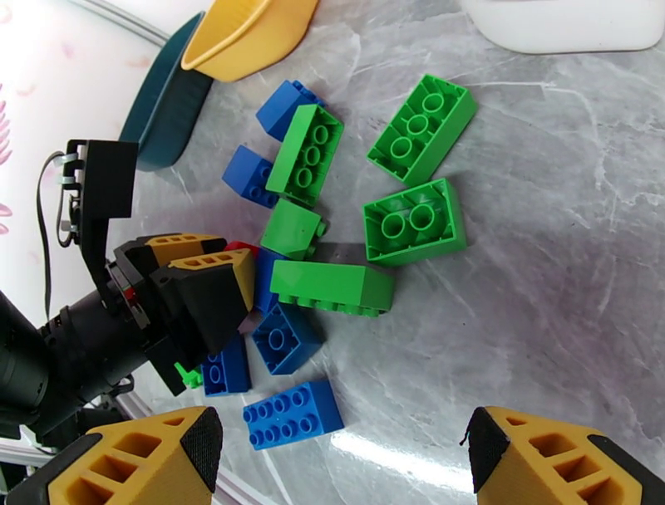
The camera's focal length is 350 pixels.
1. Which way would you flick the blue brick at <303, 413>, left or right from the camera's view, to shrink its gap to the long green brick at <423, 130>?
right
2. An arrow drawn on the photo from the blue brick at <303, 413> to the long green brick at <423, 130> points which way horizontally, left or right?
right
3. Scanning this photo from top to bottom, which of the long green brick at <423, 130> or the blue brick at <303, 413> do you reach last?
the blue brick
4. Suppose the photo is turned upside down. Does the blue brick at <303, 413> end up nearer the top than the long green brick at <423, 130>?
yes
